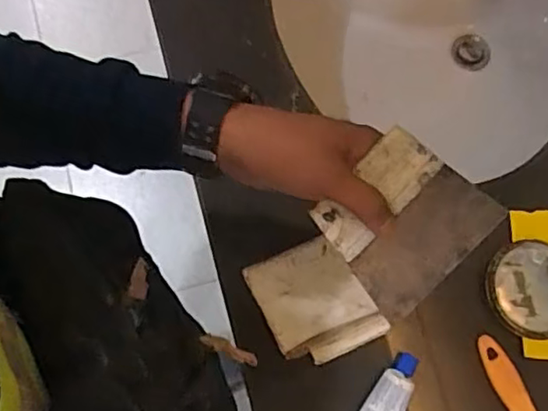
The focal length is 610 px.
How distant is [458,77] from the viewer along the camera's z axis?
879mm

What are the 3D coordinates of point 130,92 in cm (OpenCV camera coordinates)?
(-9.4, -7.5, 40.6)

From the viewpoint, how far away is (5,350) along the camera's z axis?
0.936ft

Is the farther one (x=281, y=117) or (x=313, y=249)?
(x=313, y=249)

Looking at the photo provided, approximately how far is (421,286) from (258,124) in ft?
0.52

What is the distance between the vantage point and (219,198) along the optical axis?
0.65 m

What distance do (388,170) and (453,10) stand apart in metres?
0.53

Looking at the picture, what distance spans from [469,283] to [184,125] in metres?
0.34

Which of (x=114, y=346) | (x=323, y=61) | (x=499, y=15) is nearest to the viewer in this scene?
(x=114, y=346)

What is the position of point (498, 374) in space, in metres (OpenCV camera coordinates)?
(0.214, 0.161, 0.570)

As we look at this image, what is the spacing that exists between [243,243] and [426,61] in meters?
0.43

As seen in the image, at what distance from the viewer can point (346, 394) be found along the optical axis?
570 millimetres

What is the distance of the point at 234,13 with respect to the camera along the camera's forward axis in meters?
0.95

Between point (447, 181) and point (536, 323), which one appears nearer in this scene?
point (447, 181)

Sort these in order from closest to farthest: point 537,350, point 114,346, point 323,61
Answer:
point 114,346 → point 537,350 → point 323,61

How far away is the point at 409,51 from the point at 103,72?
59.0 cm

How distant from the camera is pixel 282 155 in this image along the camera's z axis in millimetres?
384

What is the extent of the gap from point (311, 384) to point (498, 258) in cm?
21.8

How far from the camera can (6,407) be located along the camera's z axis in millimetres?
270

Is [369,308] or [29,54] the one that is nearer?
[29,54]

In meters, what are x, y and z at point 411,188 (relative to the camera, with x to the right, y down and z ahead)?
(0.093, -0.011, 0.406)

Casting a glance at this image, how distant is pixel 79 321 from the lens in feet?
0.99

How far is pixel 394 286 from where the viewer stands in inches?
16.29
